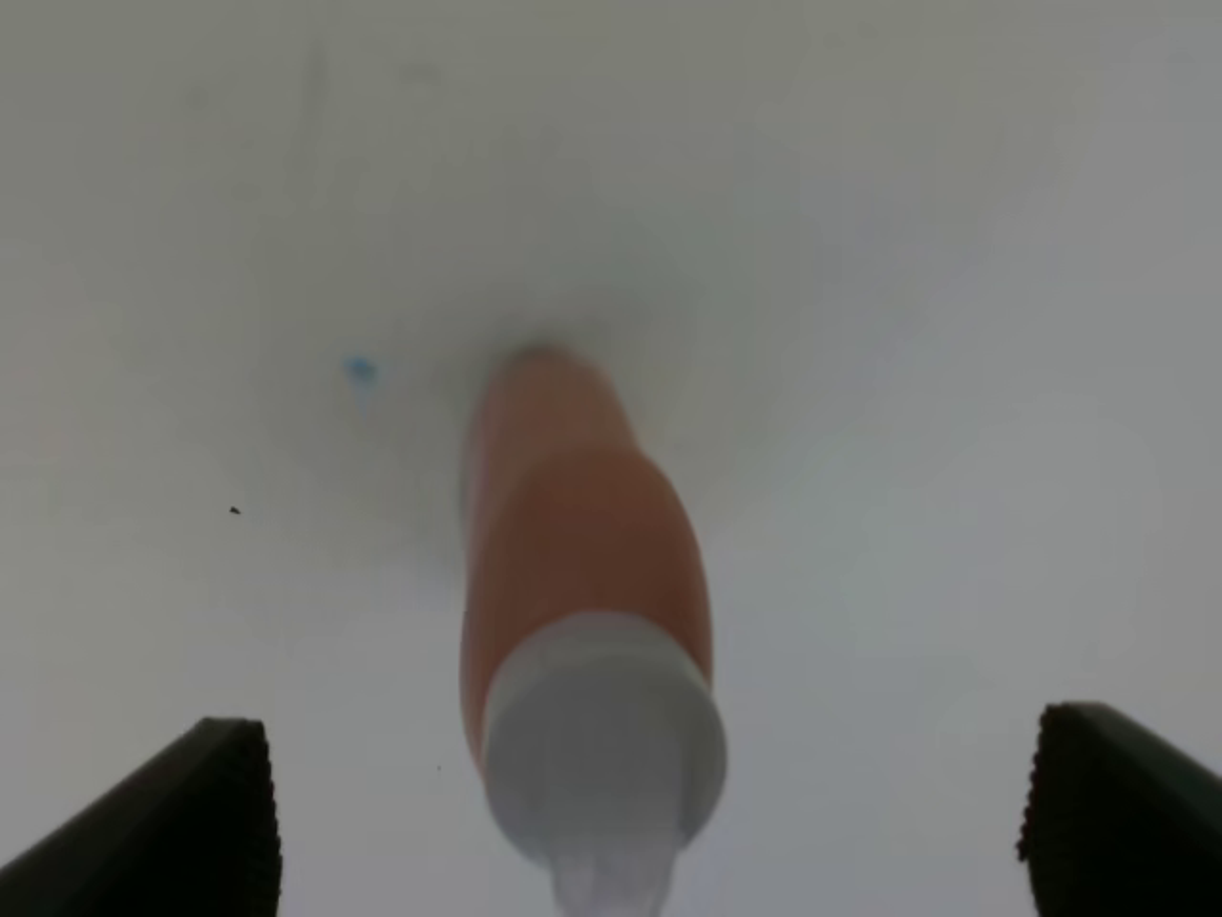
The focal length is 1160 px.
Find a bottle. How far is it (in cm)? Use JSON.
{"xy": [596, 736], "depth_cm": 11.6}
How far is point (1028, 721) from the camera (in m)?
0.252
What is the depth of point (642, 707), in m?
0.117
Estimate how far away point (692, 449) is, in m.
0.228
